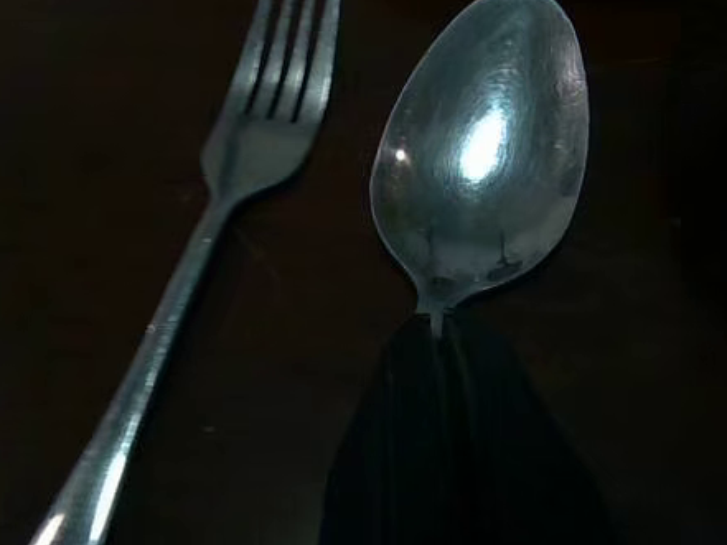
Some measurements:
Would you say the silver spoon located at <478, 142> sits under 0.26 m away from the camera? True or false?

True.

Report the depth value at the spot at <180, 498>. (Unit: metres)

0.101 m.

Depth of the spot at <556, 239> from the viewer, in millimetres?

109 mm.

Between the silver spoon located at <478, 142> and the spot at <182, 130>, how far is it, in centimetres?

6.1 cm.

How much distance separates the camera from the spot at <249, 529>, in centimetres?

9.9 cm.

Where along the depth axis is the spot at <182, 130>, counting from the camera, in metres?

0.135 m.

